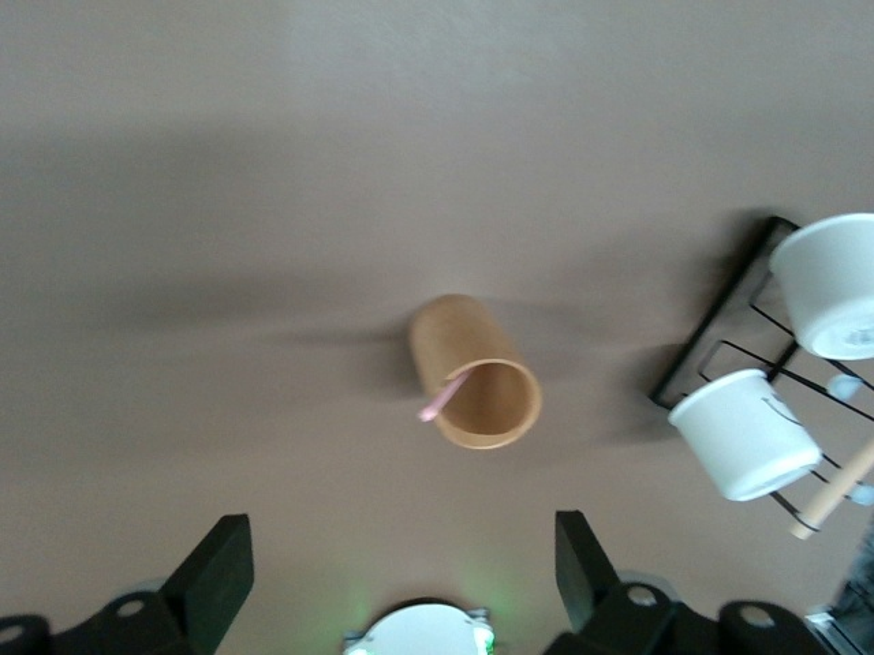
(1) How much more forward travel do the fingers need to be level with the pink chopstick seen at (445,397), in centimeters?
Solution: 20.5
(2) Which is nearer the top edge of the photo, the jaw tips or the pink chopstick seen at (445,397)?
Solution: the pink chopstick seen at (445,397)
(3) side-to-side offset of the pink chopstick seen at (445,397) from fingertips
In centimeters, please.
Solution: 1.7 to the right
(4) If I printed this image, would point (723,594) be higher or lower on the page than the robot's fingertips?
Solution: lower
